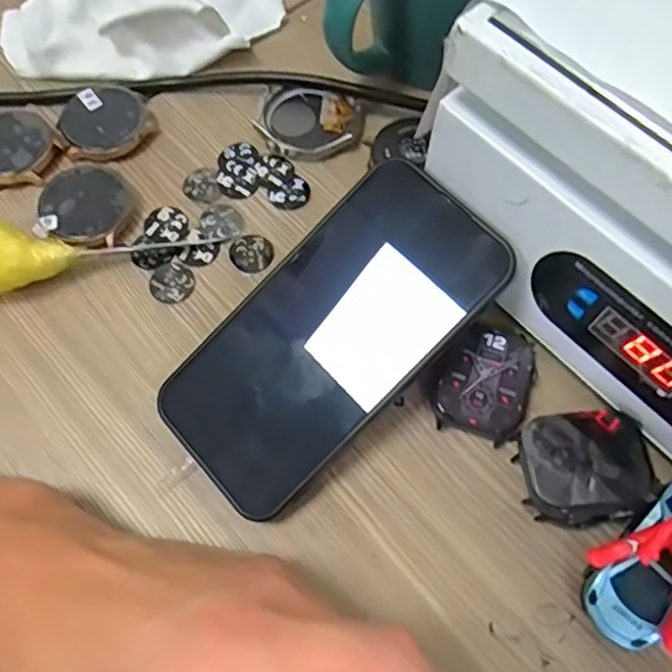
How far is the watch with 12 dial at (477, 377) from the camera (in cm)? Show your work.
Edges: (497, 330), (469, 432)
Real span ~ 4.6 cm
Span in the image = sqrt((497 - 469)**2 + (432 - 330)**2) = 106 px
Focal length ~ 620 px
Depth = focal length * real span / span in the image = 620 * 4.6 / 106 = 26.9 cm
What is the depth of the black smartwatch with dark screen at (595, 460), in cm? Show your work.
Edges: (519, 465), (653, 466)
Real span ~ 5.3 cm
Span in the image = sqrt((653 - 519)**2 + (466 - 465)**2) = 134 px
Depth = focal length * real span / span in the image = 620 * 5.3 / 134 = 24.5 cm
